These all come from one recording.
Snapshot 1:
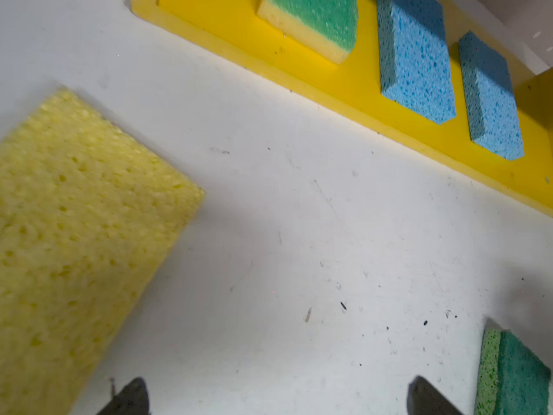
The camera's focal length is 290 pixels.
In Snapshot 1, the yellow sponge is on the left.
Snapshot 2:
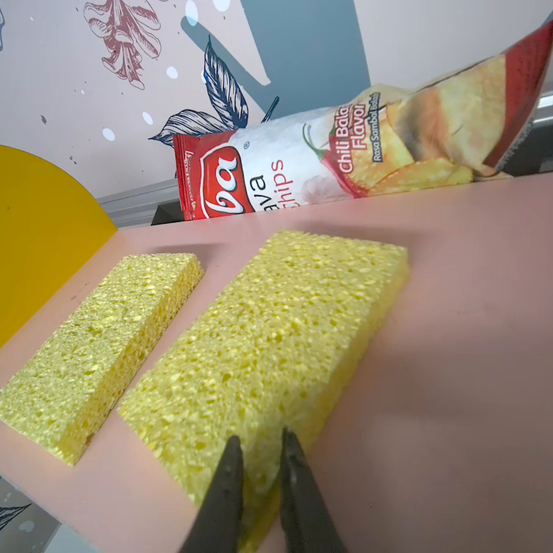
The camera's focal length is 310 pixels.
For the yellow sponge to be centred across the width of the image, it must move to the right.
